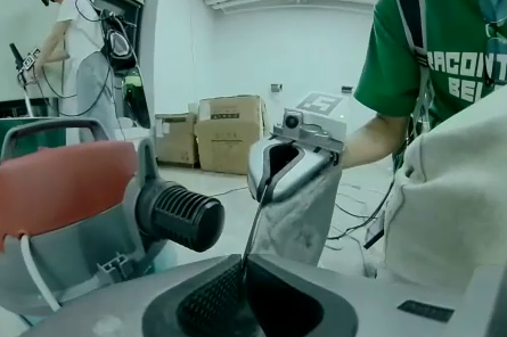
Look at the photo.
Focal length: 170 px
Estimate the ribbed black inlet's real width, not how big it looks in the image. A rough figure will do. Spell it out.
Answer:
Five centimetres.
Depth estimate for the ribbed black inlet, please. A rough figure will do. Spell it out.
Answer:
Fourteen centimetres.
